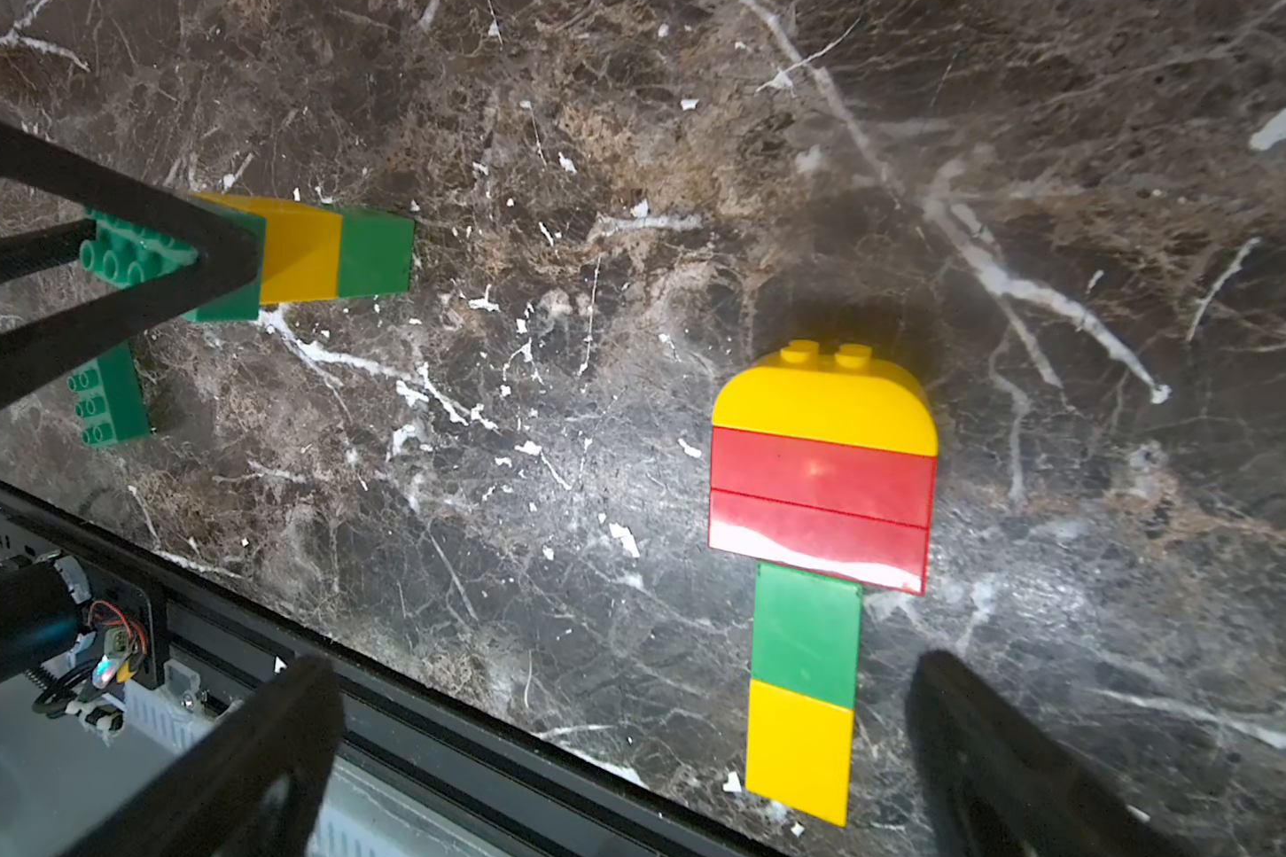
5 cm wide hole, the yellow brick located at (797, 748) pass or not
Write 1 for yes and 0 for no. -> 1
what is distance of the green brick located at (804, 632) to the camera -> It's roughly 18.4 cm from the lens.
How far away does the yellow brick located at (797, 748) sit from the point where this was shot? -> Close to 19.0 cm.
